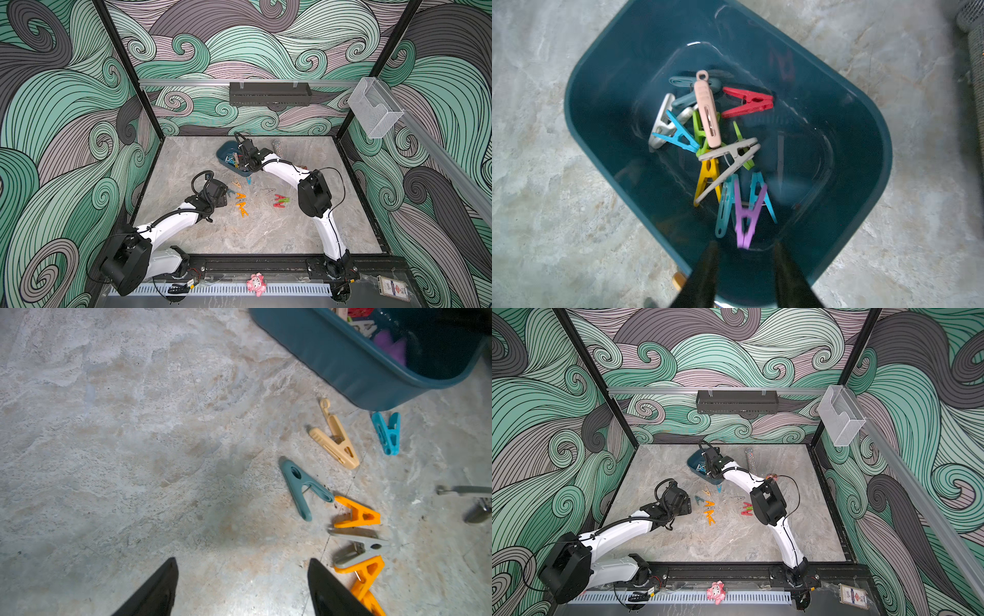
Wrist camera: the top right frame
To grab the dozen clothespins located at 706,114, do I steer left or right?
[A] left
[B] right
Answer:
[A]
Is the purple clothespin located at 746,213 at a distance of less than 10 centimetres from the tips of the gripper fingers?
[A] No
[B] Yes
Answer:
[B]
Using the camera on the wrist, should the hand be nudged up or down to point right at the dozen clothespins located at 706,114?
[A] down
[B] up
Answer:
[B]
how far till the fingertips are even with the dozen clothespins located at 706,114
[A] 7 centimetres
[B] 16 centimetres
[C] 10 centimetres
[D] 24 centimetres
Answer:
[C]
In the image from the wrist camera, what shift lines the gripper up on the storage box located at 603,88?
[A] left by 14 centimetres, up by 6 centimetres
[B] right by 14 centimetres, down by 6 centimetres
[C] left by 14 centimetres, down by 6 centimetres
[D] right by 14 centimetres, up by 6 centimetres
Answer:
[A]
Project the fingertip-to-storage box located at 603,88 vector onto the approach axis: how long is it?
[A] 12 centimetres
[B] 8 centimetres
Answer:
[A]
